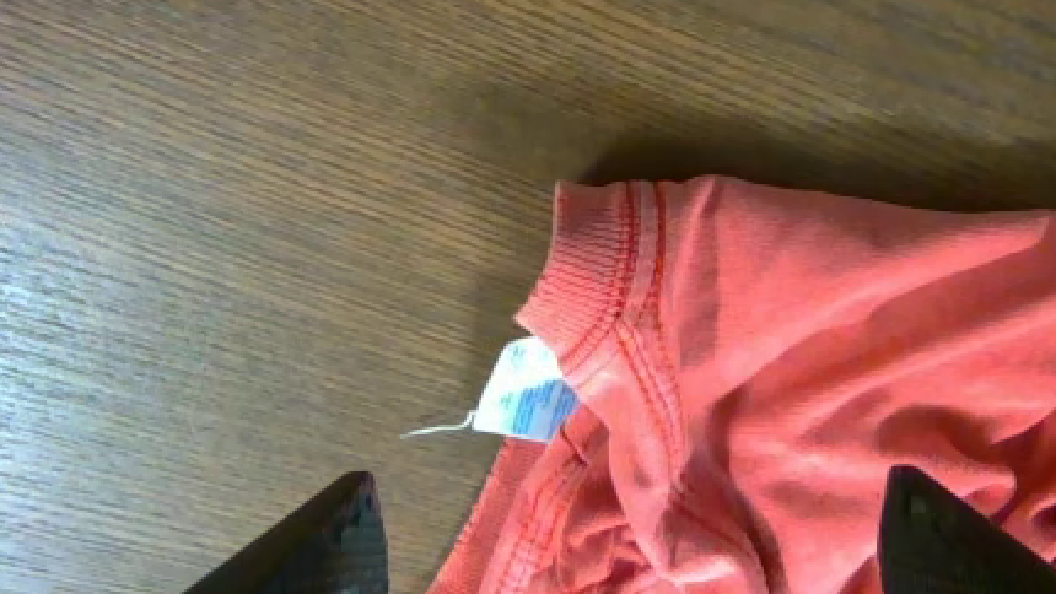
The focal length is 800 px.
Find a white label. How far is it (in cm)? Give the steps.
Location: (529, 398)
Endpoints: (492, 377), (568, 412)
Span in pixels = √((568 − 492)² + (412 − 377)²) = 84 px
Physical span ≈ 2.1 cm
Distance from the camera = focal length × physical span ÷ span in pixels = 800 × 2.1 ÷ 84 = 20.0 cm
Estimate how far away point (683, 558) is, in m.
0.181
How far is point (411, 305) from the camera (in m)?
0.193
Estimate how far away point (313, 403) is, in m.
0.197
